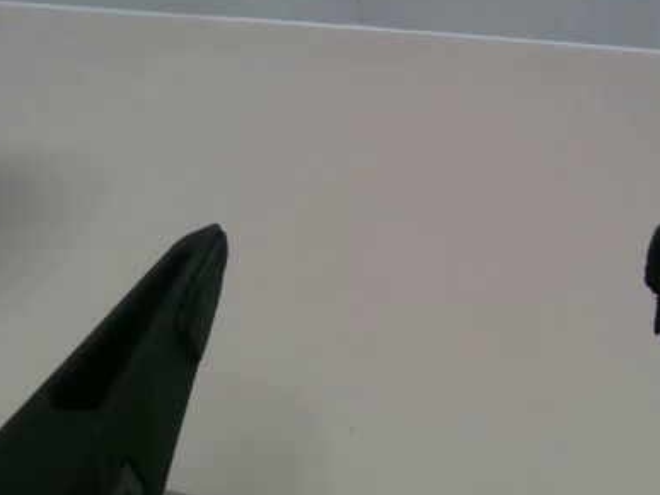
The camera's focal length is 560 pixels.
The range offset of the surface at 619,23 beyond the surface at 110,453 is 547 millimeters.
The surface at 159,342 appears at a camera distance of 90 millimeters.
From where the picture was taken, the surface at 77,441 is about 72 millimeters away.
